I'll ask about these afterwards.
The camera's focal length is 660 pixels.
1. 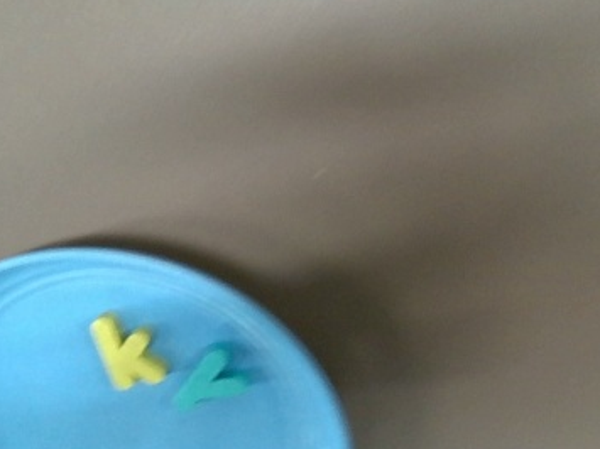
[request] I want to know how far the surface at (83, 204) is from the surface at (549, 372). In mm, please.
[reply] roughly 204 mm
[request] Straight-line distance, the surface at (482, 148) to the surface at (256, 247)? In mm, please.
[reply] roughly 95 mm
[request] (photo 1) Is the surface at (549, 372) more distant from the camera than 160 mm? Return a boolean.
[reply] true
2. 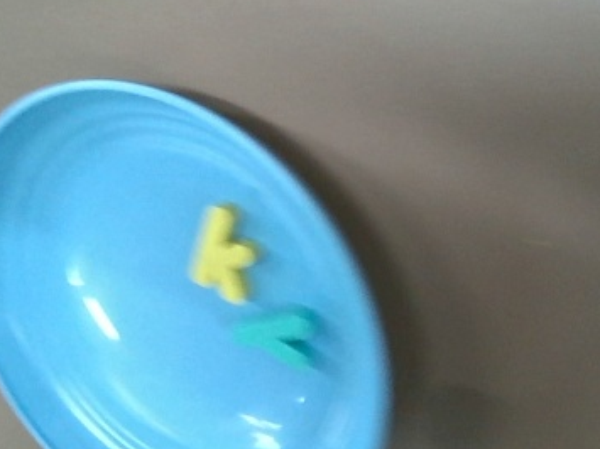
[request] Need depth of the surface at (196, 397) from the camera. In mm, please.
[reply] roughly 273 mm
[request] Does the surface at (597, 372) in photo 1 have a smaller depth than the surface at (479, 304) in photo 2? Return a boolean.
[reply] false
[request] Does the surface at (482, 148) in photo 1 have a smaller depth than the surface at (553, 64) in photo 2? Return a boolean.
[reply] false
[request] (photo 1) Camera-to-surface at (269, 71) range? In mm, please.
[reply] roughly 239 mm
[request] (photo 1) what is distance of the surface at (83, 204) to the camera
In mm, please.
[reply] roughly 260 mm
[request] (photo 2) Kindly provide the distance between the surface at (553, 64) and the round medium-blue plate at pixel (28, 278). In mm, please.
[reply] roughly 226 mm
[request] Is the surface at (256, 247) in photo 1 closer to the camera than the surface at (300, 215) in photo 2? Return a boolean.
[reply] false
